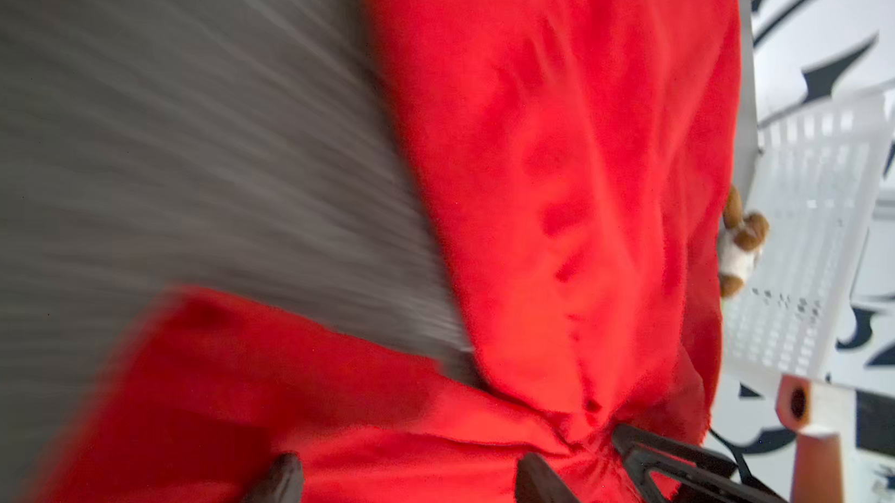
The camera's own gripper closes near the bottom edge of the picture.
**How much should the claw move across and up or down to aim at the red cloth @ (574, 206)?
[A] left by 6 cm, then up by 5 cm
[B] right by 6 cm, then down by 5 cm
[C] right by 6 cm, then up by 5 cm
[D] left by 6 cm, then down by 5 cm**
C

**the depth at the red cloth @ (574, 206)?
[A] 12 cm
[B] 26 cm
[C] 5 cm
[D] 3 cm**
A

